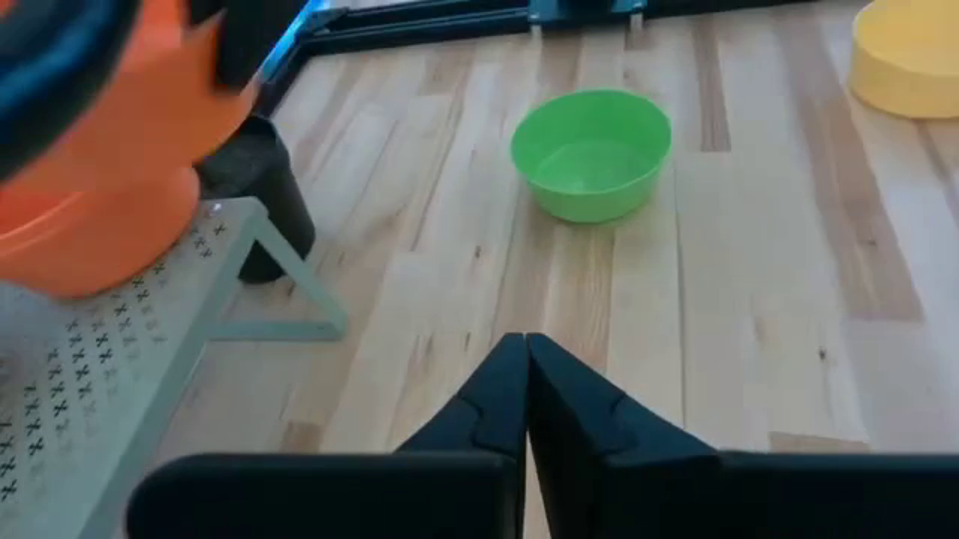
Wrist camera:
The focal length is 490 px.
Looking at the yellow bowl at 904,80, would the orange bowl at 81,238 have to come closer to the camera or go farther from it to end up there? Format: JSON
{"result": "farther"}

Horizontally speaking, does the yellow bowl at 904,80 need to move left or right to be in the middle of the image? Format: JSON
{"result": "left"}

Toward which side of the frame must the green bowl at 594,139 be moved to get to the orange bowl at 81,238? Say left or right. Format: JSON
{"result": "left"}

Is the green bowl at 594,139 wider than a width of 8.2 centimetres? Format: JSON
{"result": true}

hey, quick one: if someone slid the green bowl at 594,139 over to the orange bowl at 81,238, would it be getting closer to the camera or farther from it? Format: JSON
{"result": "closer"}

Compared to the green bowl at 594,139, which way vertically is the orange bowl at 81,238 in the image, down or up? Format: JSON
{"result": "down"}

In image coordinates, must the yellow bowl at 904,80 move up or down to reach the orange bowl at 81,238? Format: JSON
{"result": "down"}

